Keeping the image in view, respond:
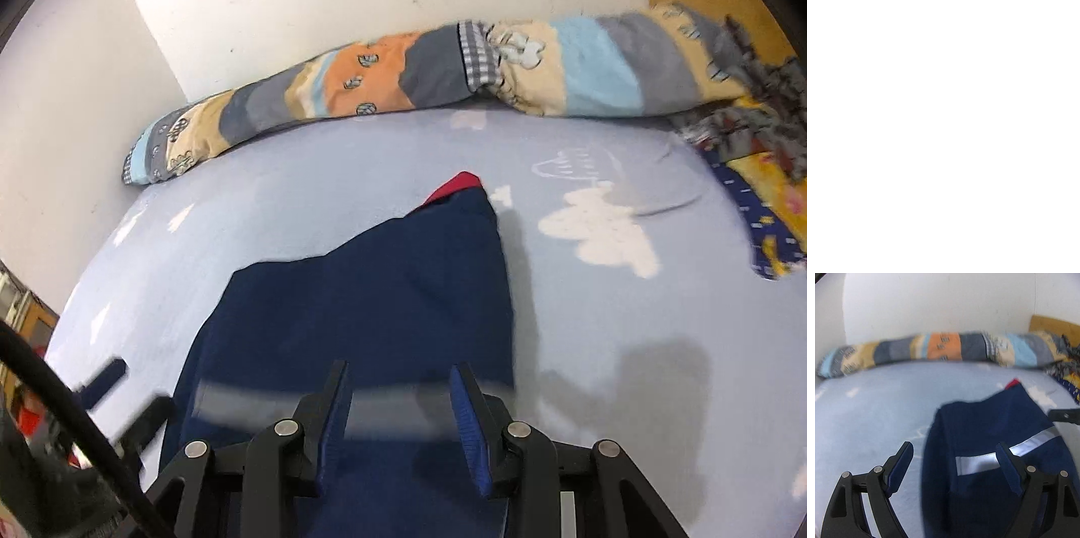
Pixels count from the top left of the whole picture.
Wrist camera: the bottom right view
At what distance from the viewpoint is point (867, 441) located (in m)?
0.244

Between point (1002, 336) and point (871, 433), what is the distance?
791 mm

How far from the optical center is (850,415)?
318 mm

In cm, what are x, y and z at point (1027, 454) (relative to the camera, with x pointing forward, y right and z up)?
(16.2, 12.9, -7.9)

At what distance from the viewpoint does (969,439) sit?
19.4 centimetres

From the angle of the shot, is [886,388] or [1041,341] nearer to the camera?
[886,388]

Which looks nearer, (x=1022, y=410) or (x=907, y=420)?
(x=1022, y=410)

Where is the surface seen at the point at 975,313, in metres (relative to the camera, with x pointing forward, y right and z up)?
(0.907, 0.235, 0.847)

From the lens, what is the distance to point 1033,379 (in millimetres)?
478

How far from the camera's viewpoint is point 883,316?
2.790 ft

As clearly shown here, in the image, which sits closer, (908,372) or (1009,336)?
(908,372)

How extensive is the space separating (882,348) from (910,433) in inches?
22.96

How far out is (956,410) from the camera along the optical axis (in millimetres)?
232

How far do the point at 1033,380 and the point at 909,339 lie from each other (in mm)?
674

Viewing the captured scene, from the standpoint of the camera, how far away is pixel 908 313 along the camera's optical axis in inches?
34.51

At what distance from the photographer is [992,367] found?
573 millimetres

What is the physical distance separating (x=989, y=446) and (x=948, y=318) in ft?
3.729
